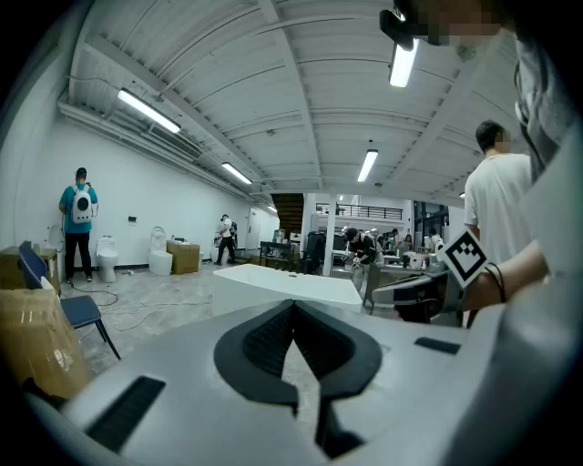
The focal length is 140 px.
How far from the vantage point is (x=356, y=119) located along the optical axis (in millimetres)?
1694

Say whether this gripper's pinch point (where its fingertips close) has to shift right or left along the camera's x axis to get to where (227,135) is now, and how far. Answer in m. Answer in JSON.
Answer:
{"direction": "left", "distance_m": 1.300}

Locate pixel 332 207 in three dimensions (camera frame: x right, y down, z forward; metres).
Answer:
(1.354, -0.839, 4.267)

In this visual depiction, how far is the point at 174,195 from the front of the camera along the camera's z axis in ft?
9.539

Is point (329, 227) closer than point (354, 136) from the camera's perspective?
No

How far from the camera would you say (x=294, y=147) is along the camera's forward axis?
2686 mm

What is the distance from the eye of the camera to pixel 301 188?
184.44 inches

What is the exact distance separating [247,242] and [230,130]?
464.0cm

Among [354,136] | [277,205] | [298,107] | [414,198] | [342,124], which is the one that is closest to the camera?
[298,107]

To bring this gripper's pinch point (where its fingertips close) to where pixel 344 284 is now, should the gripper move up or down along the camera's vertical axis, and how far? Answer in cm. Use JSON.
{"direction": "down", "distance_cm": 57.1}

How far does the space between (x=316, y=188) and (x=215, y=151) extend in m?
3.229

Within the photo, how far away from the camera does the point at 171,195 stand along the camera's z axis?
282.7 cm

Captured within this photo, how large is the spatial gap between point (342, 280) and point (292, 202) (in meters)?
4.314

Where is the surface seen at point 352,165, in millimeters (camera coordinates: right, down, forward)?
(1539, -1685, 3033)

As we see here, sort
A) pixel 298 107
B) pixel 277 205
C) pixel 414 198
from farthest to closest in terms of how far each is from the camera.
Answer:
pixel 277 205 → pixel 414 198 → pixel 298 107

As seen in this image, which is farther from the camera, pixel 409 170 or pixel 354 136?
pixel 409 170

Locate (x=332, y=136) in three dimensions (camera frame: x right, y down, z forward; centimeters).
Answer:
(77.2, -180.5, 221.2)

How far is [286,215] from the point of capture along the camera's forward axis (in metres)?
5.647

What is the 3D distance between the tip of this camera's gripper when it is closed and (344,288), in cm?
166.5

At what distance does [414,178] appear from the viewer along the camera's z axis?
2.959 m

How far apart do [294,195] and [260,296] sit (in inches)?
184.44

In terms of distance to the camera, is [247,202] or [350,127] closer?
[350,127]

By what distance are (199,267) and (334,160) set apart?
4.403m

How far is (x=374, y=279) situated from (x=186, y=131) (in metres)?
4.439

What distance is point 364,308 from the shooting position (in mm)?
2338

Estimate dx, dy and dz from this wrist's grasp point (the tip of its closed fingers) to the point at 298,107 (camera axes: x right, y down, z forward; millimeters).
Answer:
(107, -1958, 1548)

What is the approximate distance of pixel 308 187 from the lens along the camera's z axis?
15.215 ft
